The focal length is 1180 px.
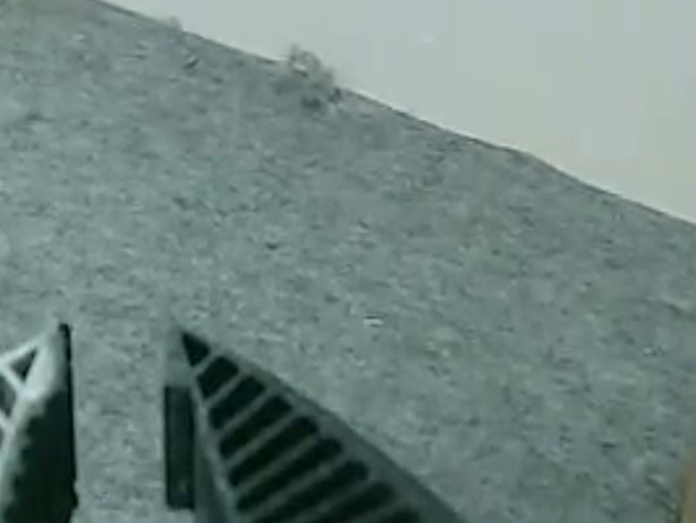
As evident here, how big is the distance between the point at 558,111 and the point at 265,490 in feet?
1.37

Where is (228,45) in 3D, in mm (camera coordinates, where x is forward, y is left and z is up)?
(542, 55, 100)

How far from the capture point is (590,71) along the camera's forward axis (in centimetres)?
48.9

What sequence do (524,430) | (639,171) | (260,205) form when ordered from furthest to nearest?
(639,171) > (260,205) > (524,430)

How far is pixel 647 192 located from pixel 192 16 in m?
0.22

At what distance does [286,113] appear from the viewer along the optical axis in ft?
1.66

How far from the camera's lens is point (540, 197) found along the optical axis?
491 millimetres

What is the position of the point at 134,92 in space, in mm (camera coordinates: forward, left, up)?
(492, 90, 71)

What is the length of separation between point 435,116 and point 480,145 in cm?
2.4

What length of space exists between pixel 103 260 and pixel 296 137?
12.5 cm

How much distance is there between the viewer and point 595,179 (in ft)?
1.67

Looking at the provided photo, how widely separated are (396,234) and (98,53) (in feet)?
0.54

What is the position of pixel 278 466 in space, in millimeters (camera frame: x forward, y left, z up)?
(108, 6, -18)

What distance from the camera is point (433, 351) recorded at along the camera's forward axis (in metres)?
0.40

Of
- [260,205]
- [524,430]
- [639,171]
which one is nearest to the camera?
[524,430]

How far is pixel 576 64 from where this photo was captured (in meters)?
0.49

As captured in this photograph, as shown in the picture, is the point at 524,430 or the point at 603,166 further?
the point at 603,166

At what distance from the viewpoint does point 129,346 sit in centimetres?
36.5

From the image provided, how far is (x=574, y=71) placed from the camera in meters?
0.49

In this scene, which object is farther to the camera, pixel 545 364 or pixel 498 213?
pixel 498 213

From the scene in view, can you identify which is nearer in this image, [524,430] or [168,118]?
[524,430]

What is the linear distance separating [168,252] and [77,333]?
55mm

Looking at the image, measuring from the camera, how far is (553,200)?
0.49 m
